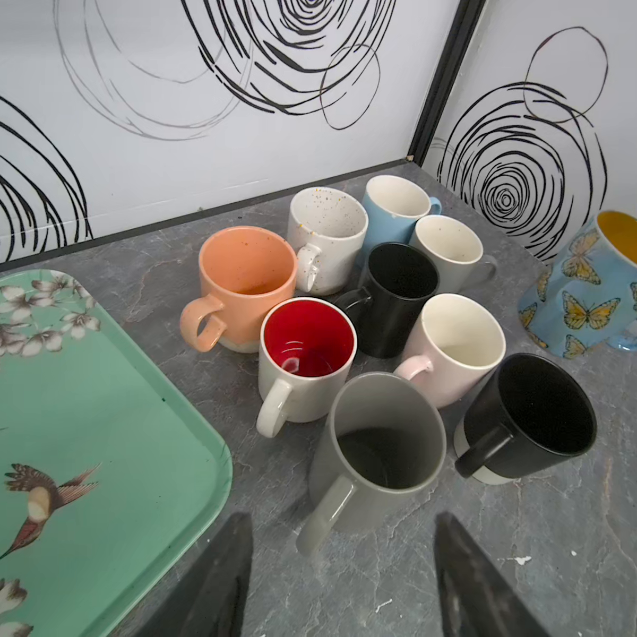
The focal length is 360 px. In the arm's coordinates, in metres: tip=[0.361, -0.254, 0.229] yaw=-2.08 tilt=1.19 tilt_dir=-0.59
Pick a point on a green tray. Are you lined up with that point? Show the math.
Green tray: pixel (58, 401)
Where the gripper would land if it went straight down: (275, 611)
Gap right in the picture: about -0.200 m
Gap up in the picture: about 0.132 m
Picture right, in the arm's axes = (cos(yaw), sin(yaw)) = (cos(-2.08), sin(-2.08)) = (-0.487, -0.873)
Picture up, in the arm's axes = (-sin(yaw), cos(yaw)) = (0.873, -0.487)
Move = gap right * picture right + gap up * picture up = -0.200 * (-0.487, -0.873) + 0.132 * (0.873, -0.487) = (0.213, 0.110) m
Goal = tip + move = (0.361, -0.254) + (0.213, 0.110) = (0.574, -0.144) m
Distance to move = sqrt(0.213^2 + 0.110^2) = 0.240 m
Lined up (within 0.02 m)? 0.240 >= 0.02, so no
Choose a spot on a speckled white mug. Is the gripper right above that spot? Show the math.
Speckled white mug: pixel (327, 215)
Where the gripper would land if it went straight down: (275, 611)
Gap right in the picture: about 0.017 m
Gap up in the picture: about 0.358 m
Picture right, in the arm's axes = (cos(yaw), sin(yaw)) = (cos(-2.08), sin(-2.08)) = (-0.487, -0.873)
Picture up, in the arm's axes = (-sin(yaw), cos(yaw)) = (0.873, -0.487)
Move = gap right * picture right + gap up * picture up = 0.017 * (-0.487, -0.873) + 0.358 * (0.873, -0.487) = (0.304, -0.189) m
Goal = tip + move = (0.361, -0.254) + (0.304, -0.189) = (0.665, -0.443) m
Distance to move = sqrt(0.304^2 + (-0.189)^2) = 0.358 m
Lined up (within 0.02 m)? 0.358 >= 0.02, so no
